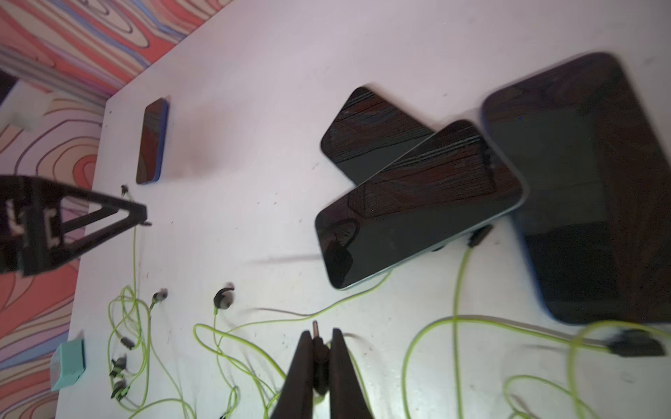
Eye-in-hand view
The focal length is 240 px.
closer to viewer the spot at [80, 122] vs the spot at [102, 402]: the spot at [102, 402]
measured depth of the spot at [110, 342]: 41.0 centimeters
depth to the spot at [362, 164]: 22.0 centimeters
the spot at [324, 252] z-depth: 22.1 centimeters
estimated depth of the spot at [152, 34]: 48.3 centimeters
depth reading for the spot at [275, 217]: 27.0 centimeters
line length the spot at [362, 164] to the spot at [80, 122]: 79.8 centimeters
